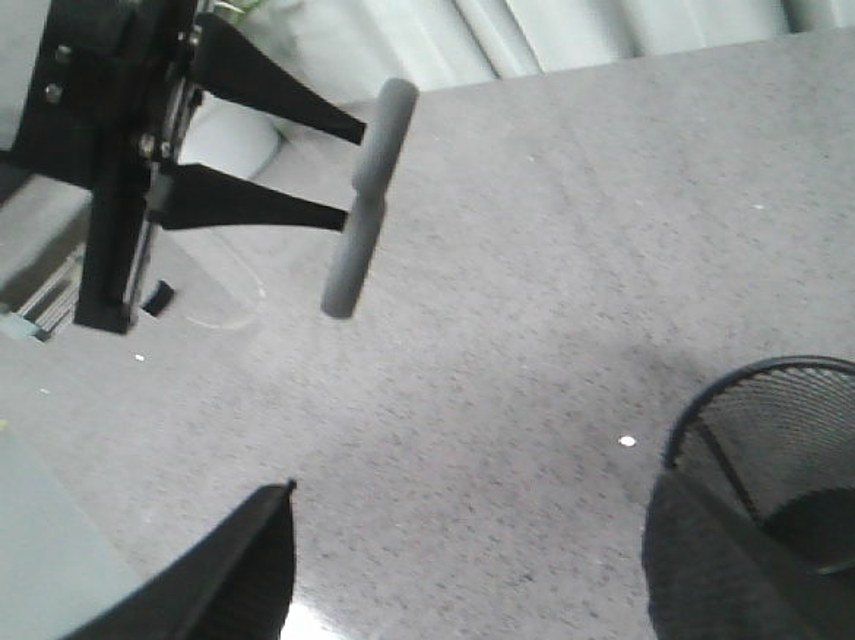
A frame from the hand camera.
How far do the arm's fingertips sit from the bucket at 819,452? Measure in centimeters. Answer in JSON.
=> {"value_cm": 24.0}
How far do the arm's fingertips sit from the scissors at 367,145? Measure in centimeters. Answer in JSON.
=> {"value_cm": 15.4}
